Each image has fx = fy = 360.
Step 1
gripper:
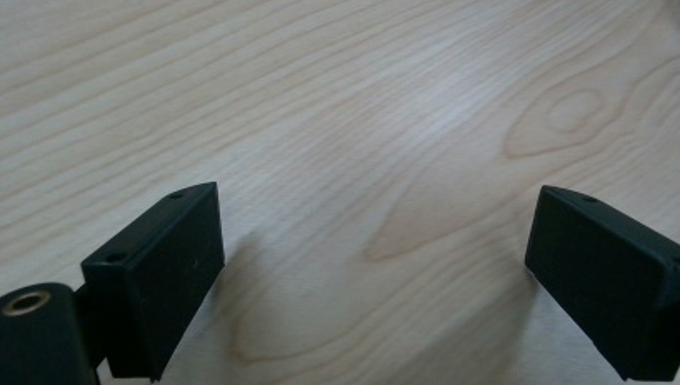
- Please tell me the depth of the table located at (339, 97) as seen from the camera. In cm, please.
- 12.7 centimeters
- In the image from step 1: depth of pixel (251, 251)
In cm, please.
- 10.5 centimeters
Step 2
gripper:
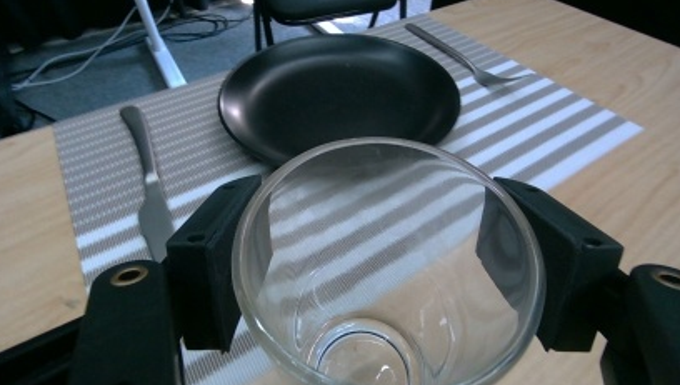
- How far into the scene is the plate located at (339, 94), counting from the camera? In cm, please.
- 34.9 centimeters
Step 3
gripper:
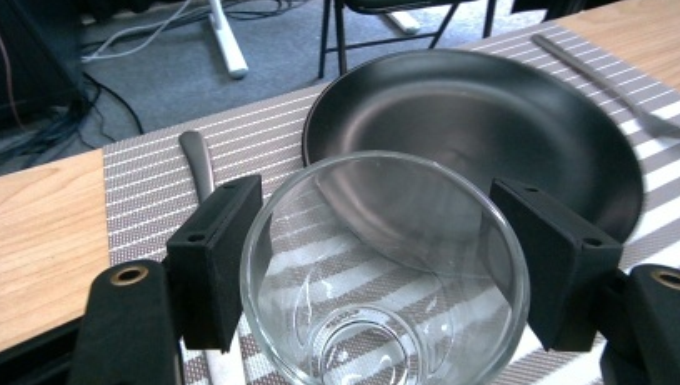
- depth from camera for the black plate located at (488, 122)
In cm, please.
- 27.1 centimeters
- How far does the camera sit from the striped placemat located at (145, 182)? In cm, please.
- 25.5 centimeters
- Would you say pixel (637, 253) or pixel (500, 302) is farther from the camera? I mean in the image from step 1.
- pixel (500, 302)
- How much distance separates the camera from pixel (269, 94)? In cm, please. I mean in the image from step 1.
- 12.8 centimeters
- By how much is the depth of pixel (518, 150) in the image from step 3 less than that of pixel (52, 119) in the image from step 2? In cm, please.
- 106.5 centimeters
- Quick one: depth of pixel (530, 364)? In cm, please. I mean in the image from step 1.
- 9.1 centimeters
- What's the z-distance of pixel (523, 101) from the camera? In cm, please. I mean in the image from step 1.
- 12.5 centimeters
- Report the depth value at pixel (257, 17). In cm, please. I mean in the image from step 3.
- 165.5 centimeters
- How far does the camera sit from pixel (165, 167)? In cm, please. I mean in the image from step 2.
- 29.6 centimeters
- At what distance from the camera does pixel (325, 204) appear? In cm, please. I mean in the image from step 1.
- 11.1 centimeters
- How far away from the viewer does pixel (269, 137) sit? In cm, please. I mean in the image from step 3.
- 28.0 centimeters
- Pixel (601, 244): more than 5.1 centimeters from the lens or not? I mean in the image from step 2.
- yep
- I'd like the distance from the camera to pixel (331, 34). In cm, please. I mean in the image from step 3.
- 149.6 centimeters
